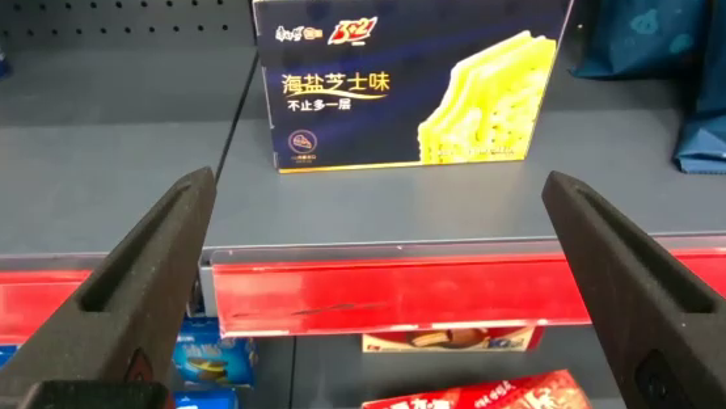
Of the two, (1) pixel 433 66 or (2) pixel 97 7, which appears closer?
(1) pixel 433 66

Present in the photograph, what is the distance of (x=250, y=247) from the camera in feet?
0.755

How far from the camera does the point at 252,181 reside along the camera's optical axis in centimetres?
27.2

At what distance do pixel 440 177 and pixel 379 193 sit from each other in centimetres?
4.3

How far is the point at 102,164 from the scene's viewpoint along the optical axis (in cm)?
28.6

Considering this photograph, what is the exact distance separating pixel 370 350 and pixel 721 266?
464mm

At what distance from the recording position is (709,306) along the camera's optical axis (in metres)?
0.080

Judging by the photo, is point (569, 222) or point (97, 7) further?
point (97, 7)

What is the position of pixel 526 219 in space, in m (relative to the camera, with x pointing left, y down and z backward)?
(-0.092, 0.009, -0.245)

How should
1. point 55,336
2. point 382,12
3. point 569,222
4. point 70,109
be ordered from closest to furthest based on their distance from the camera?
1. point 55,336
2. point 569,222
3. point 382,12
4. point 70,109

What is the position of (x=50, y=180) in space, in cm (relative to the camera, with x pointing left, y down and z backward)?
(20.5, -1.6, -27.2)

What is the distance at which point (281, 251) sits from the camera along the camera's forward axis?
23.0 centimetres

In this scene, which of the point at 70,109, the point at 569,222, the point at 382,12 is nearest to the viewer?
the point at 569,222

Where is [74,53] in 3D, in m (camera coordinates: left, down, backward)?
(0.296, -0.155, -0.425)

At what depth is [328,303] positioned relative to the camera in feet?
0.758

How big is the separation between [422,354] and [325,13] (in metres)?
0.527

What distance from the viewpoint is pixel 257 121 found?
327 mm

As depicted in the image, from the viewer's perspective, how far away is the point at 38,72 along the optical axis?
1.280 ft

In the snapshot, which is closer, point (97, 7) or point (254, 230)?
point (254, 230)

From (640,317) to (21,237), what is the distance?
28.9cm

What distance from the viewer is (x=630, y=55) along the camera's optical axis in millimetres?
360

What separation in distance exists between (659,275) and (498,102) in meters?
0.186

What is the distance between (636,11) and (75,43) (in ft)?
1.776
